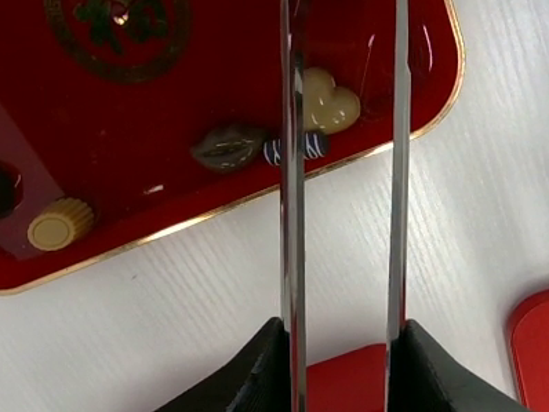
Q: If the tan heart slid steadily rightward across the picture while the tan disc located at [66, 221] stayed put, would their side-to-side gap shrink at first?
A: no
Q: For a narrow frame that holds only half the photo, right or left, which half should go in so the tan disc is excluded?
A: right
